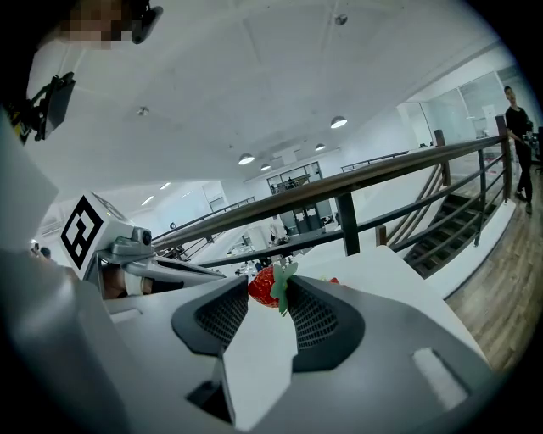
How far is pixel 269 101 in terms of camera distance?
2.898 meters

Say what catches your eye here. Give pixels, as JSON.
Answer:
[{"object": "strawberry", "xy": [263, 286]}]

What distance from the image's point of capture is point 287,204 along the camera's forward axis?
0.470 meters

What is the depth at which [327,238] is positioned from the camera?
0.490m

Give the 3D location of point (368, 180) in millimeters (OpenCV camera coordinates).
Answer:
(357, -123, 400)

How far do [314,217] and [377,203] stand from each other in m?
6.293

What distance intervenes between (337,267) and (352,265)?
1.82 inches

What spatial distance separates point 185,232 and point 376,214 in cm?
251.5

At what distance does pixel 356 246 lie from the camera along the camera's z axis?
472mm

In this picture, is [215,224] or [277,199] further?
[215,224]

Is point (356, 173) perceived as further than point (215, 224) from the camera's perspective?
No

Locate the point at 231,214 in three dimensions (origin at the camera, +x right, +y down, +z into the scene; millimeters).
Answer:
(-173, -1, 525)

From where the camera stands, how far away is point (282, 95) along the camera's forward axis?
2777mm

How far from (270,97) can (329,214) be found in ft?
23.140

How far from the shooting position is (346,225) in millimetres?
461

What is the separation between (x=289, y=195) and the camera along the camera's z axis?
0.459 meters

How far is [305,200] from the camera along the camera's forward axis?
45.6 cm
